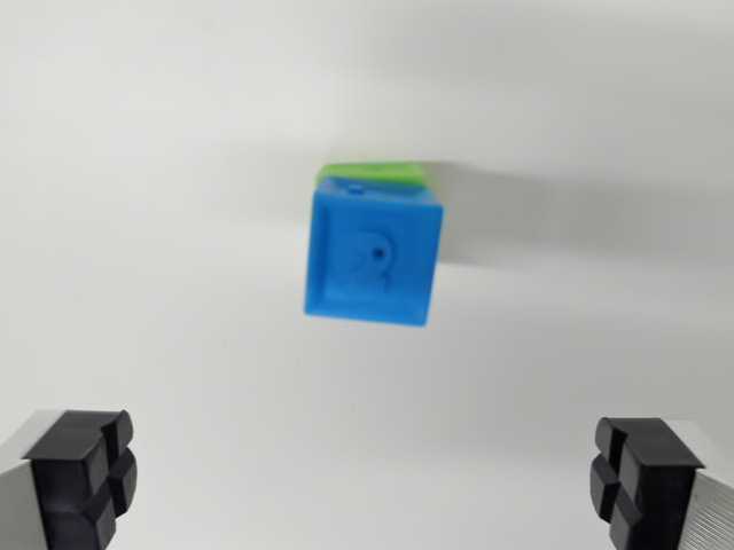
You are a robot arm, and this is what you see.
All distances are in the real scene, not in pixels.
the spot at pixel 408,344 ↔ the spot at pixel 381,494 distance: 11.2 cm
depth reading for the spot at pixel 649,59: 31.5 cm
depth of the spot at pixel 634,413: 37.8 cm
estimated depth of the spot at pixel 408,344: 36.4 cm
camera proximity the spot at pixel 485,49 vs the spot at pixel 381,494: the spot at pixel 485,49
